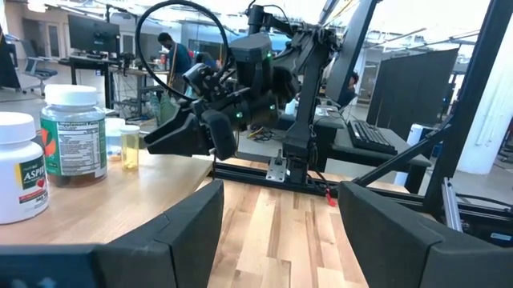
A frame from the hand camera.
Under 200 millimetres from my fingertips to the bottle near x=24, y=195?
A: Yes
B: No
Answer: B
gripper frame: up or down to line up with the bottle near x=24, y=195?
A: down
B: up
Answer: A
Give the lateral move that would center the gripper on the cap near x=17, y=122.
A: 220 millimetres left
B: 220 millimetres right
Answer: A
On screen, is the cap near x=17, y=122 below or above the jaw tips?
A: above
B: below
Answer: A
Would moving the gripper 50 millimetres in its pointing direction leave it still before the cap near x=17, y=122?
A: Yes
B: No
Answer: A
